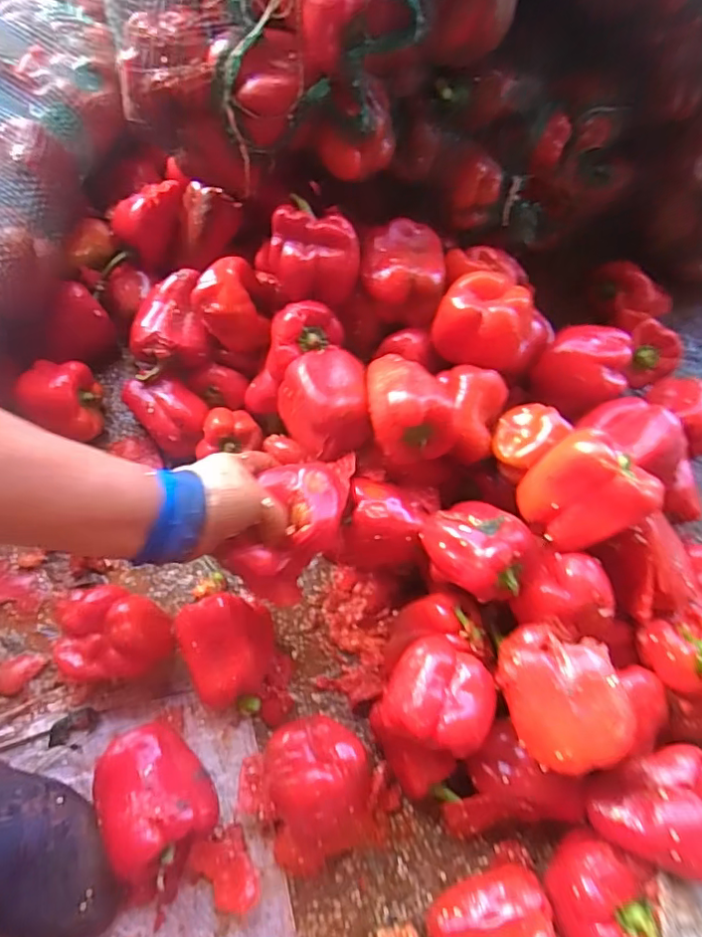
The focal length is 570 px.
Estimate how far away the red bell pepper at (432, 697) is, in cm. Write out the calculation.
Endpoints: (391, 671), (494, 718)
True span ≈ 9.9 cm
Apparent span = √((494 - 391)² + (718 - 671)²) = 113 px
Depth = focal length · true span / apparent span = 570 · 9.9 / 113 = 49.9 cm
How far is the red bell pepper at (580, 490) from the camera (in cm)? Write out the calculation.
Endpoints: (628, 456), (545, 539)
True span ≈ 10.6 cm
Apparent span = √((628 - 545)² + (539 - 456)²) = 117 px
Depth = focal length · true span / apparent span = 570 · 10.6 / 117 = 51.6 cm
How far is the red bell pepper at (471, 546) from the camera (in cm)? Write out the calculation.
Endpoints: (422, 526), (524, 572)
True span ≈ 10.0 cm
Apparent span = √((524 - 422)² + (572 - 526)²) = 112 px
Depth = focal length · true span / apparent span = 570 · 10.0 / 112 = 50.9 cm
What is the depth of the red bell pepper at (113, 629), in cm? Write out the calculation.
Endpoints: (53, 646), (175, 646)
True span ≈ 11.5 cm
Apparent span = 175 - 53 = 122 px
Depth = focal length · true span / apparent span = 570 · 11.5 / 122 = 53.7 cm
